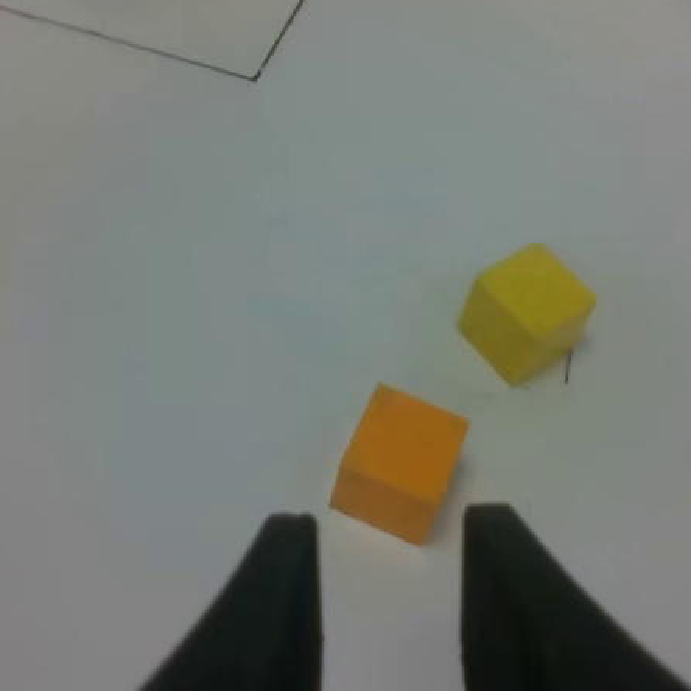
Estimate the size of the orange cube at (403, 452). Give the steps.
True span ≈ 5.4 cm
Endpoints: (373, 526), (425, 402)
Span in pixels = √((425 − 373)² + (526 − 402)²) = 134 px
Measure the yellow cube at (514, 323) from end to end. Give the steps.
True span ≈ 5.5 cm
Endpoints: (483, 355), (568, 269)
Span in pixels = √((568 − 483)² + (355 − 269)²) = 121 px
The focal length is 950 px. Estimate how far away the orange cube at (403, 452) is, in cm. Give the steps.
Depth = focal length × true span / span in pixels = 950 × 5.4 / 134 = 38.3 cm
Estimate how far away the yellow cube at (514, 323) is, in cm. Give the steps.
Depth = focal length × true span / span in pixels = 950 × 5.5 / 121 = 43.2 cm
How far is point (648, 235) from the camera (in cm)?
50.8
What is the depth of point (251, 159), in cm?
50.1
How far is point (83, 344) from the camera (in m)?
0.416
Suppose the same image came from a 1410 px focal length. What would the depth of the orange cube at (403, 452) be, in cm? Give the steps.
Depth = focal length × true span / span in pixels = 1410 × 5.4 / 134 = 56.8 cm
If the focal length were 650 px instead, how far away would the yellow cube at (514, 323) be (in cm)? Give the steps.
Depth = focal length × true span / span in pixels = 650 × 5.5 / 121 = 29.5 cm
